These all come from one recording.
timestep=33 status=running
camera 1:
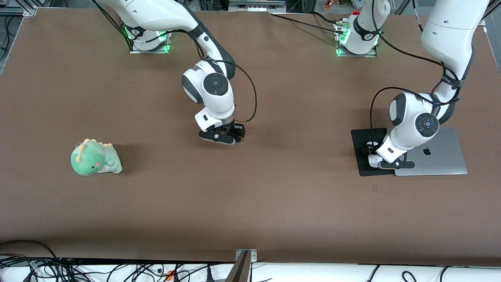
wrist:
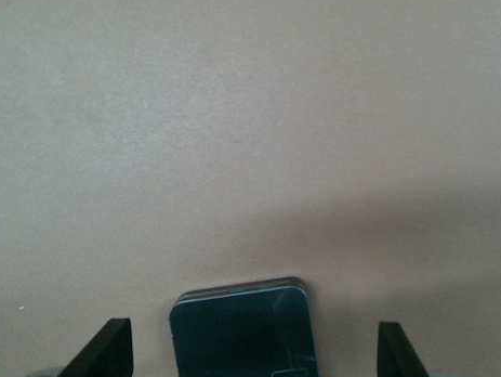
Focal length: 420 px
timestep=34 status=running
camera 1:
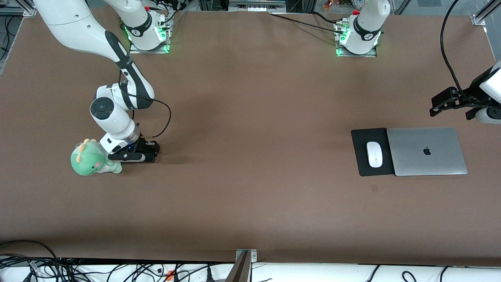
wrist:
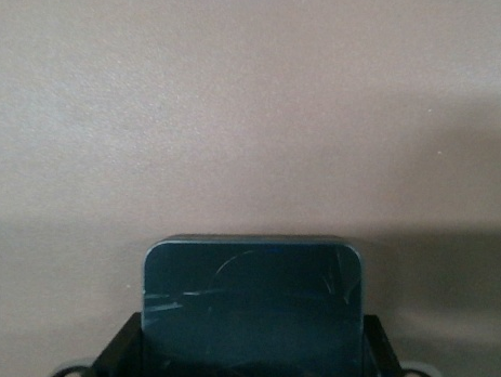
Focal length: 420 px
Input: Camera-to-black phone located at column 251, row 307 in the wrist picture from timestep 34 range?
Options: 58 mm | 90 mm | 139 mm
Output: 139 mm
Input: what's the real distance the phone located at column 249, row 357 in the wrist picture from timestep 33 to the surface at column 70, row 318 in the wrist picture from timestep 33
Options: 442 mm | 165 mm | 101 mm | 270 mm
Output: 101 mm
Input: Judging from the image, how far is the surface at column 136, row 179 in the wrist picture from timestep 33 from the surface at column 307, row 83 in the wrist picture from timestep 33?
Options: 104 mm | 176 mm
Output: 104 mm
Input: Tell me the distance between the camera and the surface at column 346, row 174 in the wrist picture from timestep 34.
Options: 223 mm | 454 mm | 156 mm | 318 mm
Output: 156 mm
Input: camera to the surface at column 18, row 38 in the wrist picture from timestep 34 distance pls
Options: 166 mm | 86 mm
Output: 166 mm
